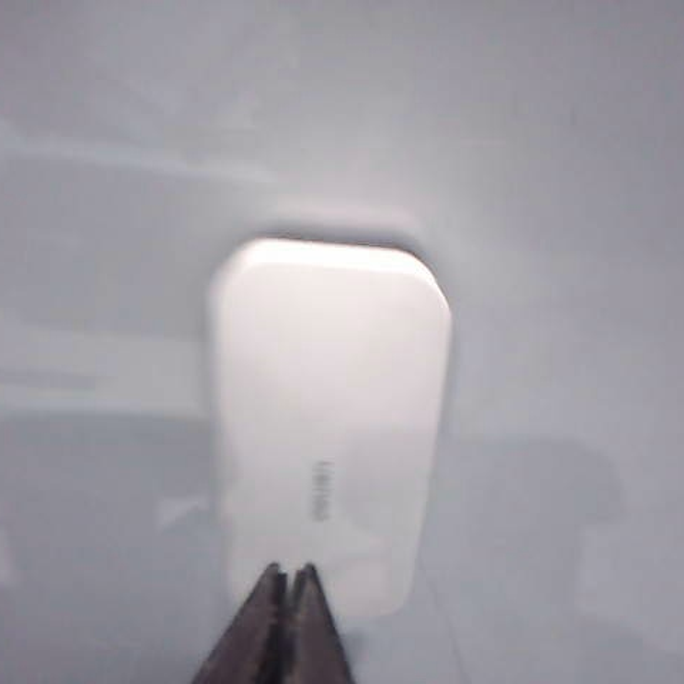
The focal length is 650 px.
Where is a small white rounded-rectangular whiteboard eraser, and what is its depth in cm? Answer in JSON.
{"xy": [332, 334], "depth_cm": 17.8}
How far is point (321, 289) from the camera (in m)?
0.17
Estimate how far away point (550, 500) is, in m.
0.23
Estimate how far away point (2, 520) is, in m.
0.22
